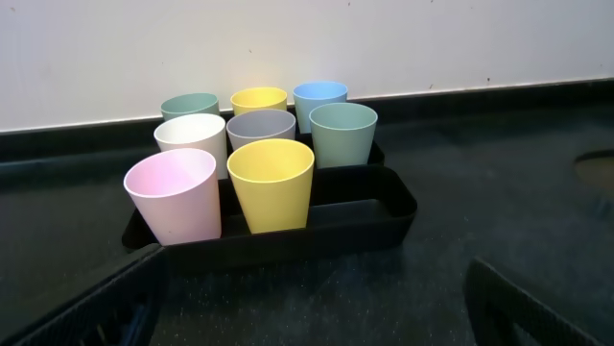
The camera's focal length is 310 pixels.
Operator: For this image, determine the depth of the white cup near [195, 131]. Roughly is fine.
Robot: I'd say 36 cm.
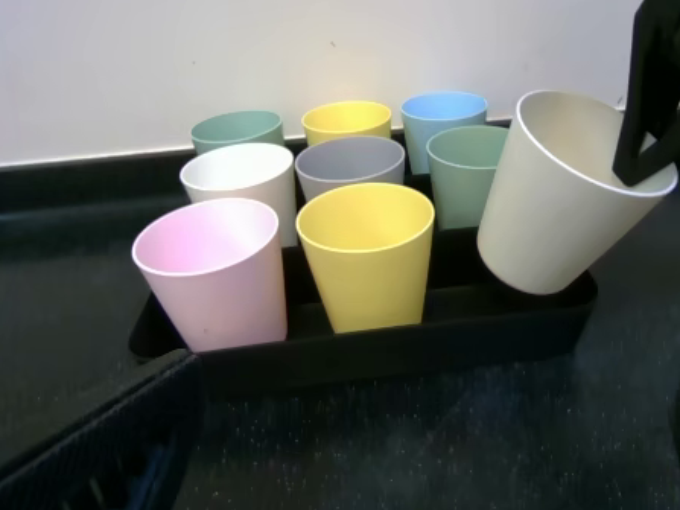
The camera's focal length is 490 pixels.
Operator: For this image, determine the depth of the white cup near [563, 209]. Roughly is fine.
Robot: I'd say 22 cm.
